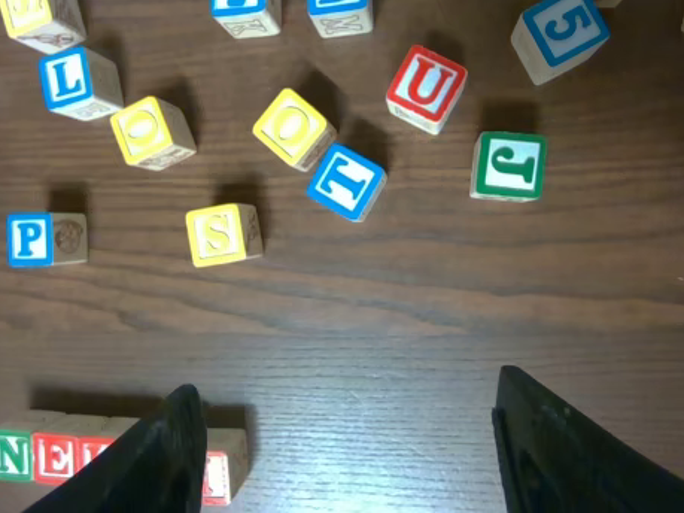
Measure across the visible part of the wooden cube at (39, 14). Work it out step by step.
Physical size ≈ 4.1 cm
Opposite edges: (4, 25), (76, 3)
Apparent size = √((76 - 4)² + (25 - 3)²) = 75 px
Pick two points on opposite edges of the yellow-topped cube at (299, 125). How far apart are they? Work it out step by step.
Physical size ≈ 3.0 cm
Opposite edges: (276, 154), (314, 108)
Apparent size = √((314 - 276)² + (154 - 108)²) = 60 px
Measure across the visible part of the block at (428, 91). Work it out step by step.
Physical size ≈ 3.2 cm
Opposite edges: (397, 75), (455, 105)
Apparent size = √((455 - 397)² + (105 - 75)²) = 65 px
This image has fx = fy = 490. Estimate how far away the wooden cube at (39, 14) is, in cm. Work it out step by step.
Depth = focal length × physical size / apparent size = 490 × 4.1 / 75 = 26.8 cm
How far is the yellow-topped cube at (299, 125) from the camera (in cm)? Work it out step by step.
Depth = focal length × physical size / apparent size = 490 × 3.0 / 60 = 24.5 cm
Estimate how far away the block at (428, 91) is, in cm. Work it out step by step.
Depth = focal length × physical size / apparent size = 490 × 3.2 / 65 = 24.1 cm
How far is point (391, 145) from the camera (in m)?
0.27
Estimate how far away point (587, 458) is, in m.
0.06
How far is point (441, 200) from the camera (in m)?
0.26
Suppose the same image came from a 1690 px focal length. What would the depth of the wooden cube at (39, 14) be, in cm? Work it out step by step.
Depth = focal length × physical size / apparent size = 1690 × 4.1 / 75 = 92.4 cm
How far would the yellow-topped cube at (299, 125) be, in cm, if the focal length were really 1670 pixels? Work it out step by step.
Depth = focal length × physical size / apparent size = 1670 × 3.0 / 60 = 83.5 cm
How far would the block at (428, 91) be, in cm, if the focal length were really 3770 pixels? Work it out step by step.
Depth = focal length × physical size / apparent size = 3770 × 3.2 / 65 = 185.6 cm
